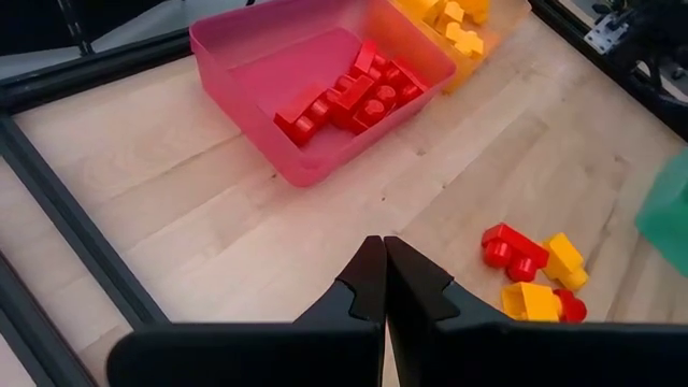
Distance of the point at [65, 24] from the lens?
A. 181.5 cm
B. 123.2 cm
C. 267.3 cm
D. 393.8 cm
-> B.
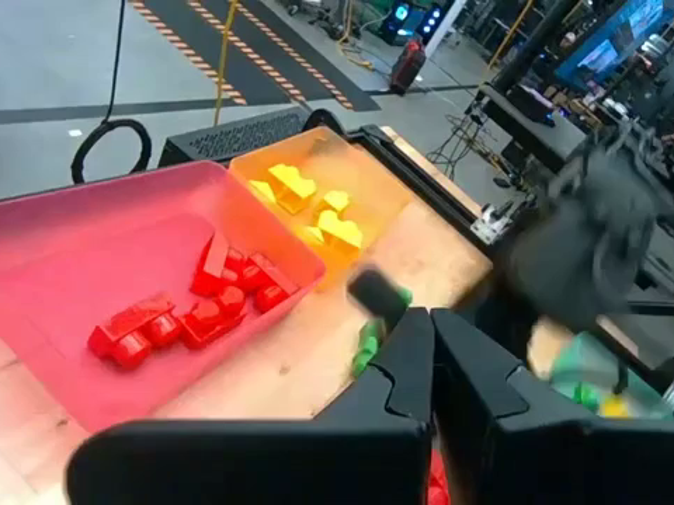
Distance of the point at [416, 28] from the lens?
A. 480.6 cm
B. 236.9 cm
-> A.
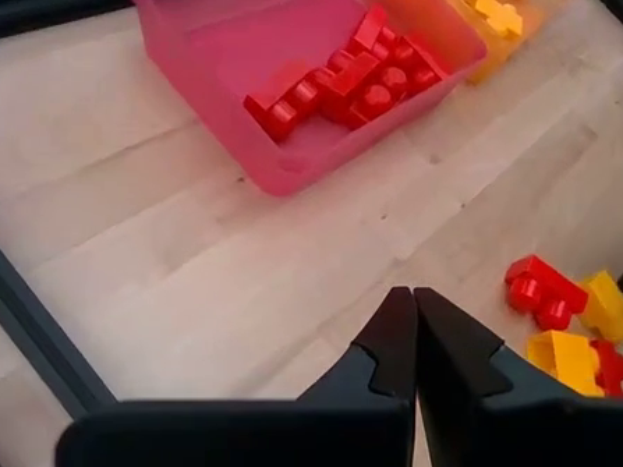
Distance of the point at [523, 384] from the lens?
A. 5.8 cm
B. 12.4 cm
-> A.
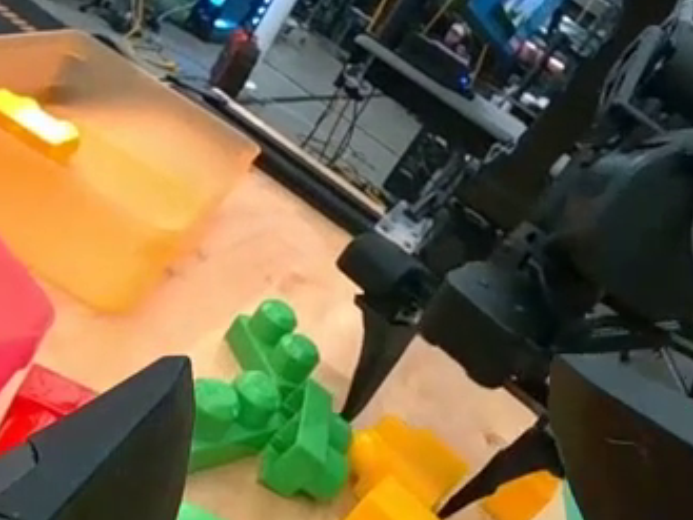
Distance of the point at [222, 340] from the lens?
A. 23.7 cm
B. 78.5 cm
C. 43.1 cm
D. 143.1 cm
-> C.
